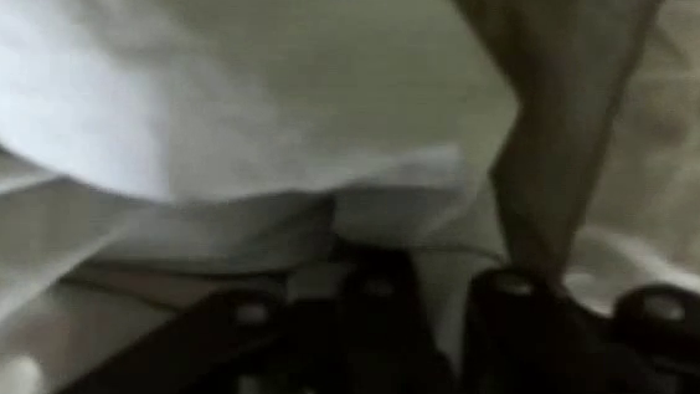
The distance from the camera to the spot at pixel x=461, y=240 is 144 mm.
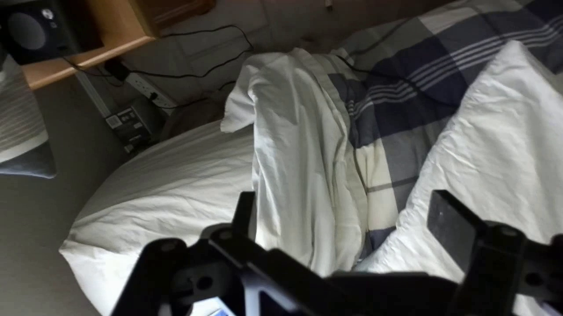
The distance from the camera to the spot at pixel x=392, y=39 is 603 mm.
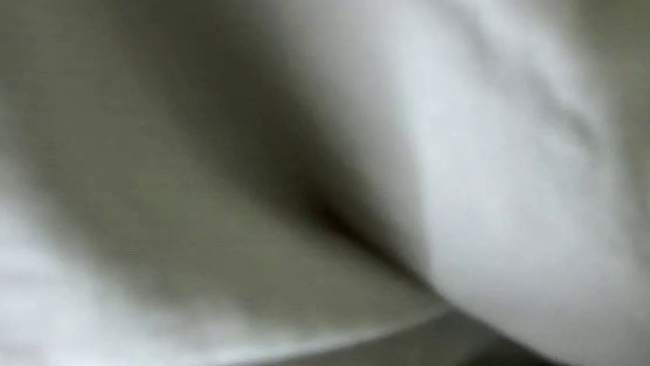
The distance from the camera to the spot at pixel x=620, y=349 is 103 mm.
